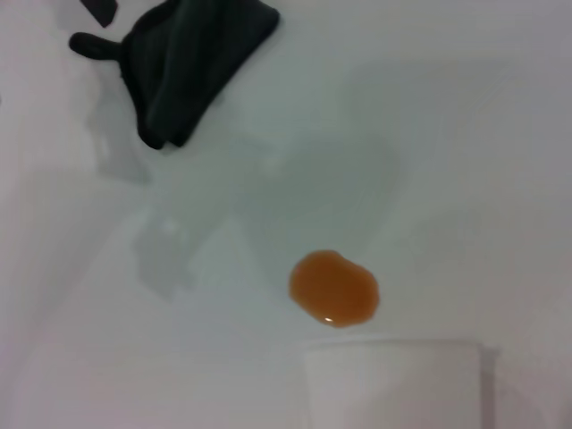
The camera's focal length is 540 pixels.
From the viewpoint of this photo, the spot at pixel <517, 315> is 10.1 inches away.
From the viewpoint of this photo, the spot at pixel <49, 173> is 13.5 inches away.
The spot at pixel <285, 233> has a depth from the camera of 11.6 inches.
